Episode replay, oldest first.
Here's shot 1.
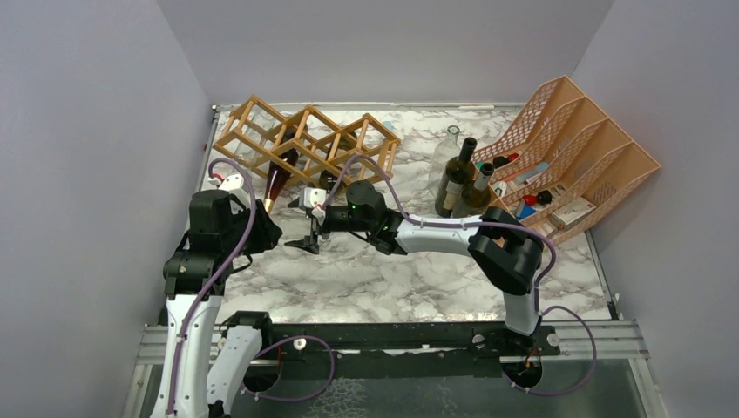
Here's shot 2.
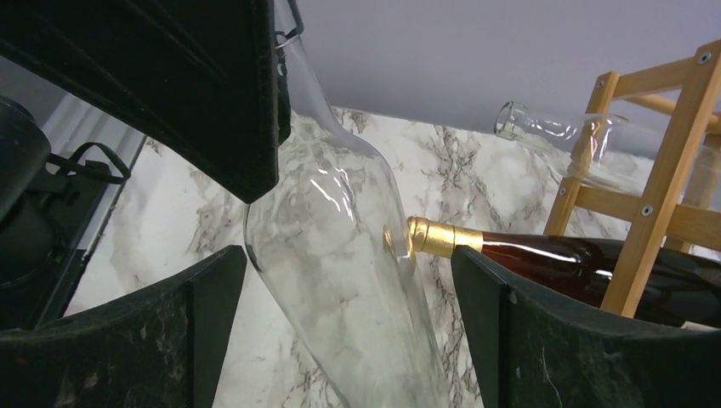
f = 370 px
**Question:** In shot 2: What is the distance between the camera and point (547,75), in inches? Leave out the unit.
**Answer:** 18.8

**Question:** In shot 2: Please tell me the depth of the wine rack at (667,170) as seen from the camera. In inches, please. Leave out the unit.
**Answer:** 9.2

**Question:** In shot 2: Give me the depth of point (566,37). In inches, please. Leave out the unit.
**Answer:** 17.2

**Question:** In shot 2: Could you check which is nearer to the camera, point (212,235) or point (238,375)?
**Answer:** point (238,375)

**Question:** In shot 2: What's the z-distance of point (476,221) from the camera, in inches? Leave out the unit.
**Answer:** 16.2

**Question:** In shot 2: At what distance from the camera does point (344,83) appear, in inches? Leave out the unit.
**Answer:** 19.2

